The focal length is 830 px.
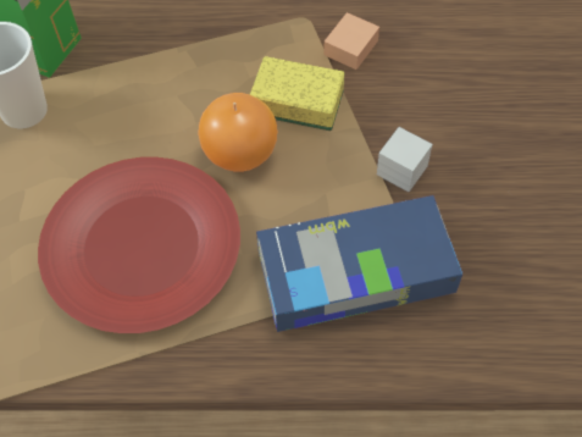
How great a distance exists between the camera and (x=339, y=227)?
31.09 inches

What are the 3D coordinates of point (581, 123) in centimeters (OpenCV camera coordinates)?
(31.9, -10.4, 90.0)

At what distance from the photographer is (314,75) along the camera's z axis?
89.4 centimetres

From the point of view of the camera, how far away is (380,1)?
3.273 feet

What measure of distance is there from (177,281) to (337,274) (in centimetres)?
15.8

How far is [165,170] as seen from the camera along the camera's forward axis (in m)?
0.860

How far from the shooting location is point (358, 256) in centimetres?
77.3

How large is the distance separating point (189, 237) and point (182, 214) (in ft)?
0.093

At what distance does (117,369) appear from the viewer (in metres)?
0.768

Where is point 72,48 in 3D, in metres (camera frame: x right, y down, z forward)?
(-0.253, -0.197, 0.965)

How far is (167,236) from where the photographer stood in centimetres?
83.0

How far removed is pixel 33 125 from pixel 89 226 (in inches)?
5.97

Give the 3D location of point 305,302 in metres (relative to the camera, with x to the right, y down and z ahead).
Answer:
(0.013, 0.076, 0.751)

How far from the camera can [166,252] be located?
82.1 centimetres

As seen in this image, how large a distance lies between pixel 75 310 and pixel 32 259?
0.272 feet

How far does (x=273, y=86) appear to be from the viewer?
887 mm
